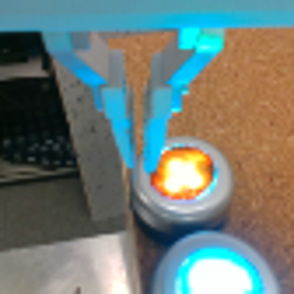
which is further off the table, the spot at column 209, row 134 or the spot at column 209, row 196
the spot at column 209, row 196

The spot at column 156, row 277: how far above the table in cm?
3.5 cm

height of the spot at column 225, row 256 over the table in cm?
4.3 cm

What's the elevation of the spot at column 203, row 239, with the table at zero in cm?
4.0 cm

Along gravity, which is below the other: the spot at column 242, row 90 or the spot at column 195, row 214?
the spot at column 242, row 90

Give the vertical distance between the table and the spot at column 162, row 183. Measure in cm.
4.0 cm

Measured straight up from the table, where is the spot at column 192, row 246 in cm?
4.0 cm

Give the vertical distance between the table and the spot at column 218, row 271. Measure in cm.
4.3 cm

